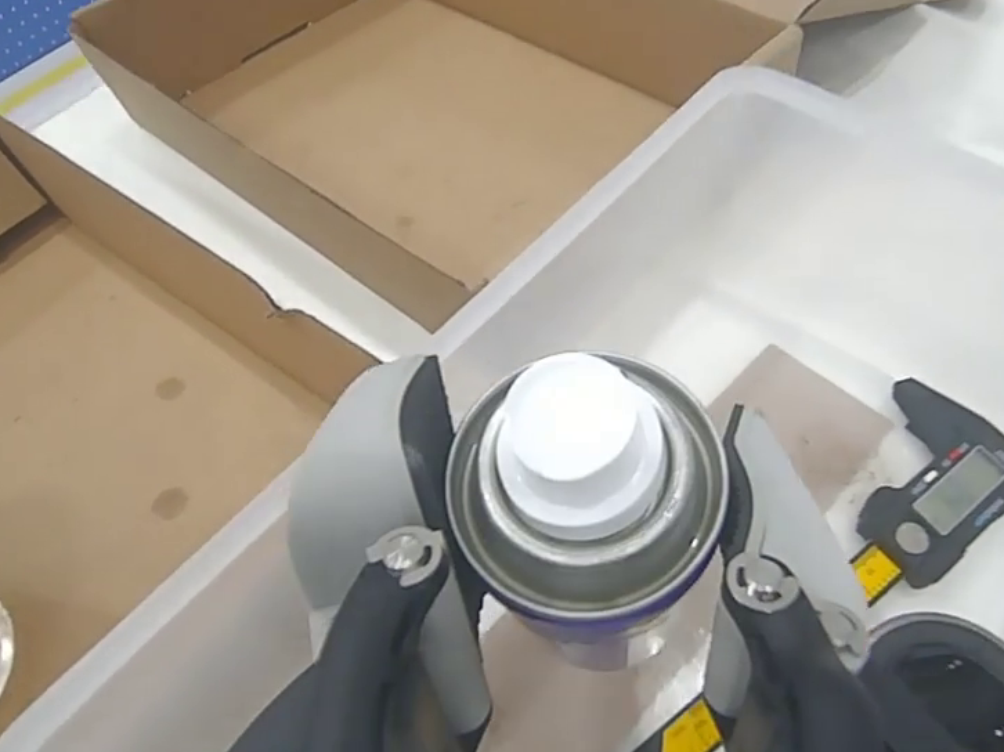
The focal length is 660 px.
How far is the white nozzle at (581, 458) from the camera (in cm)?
10.0
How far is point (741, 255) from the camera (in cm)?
30.3
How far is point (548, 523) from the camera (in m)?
0.10
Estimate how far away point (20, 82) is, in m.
1.77
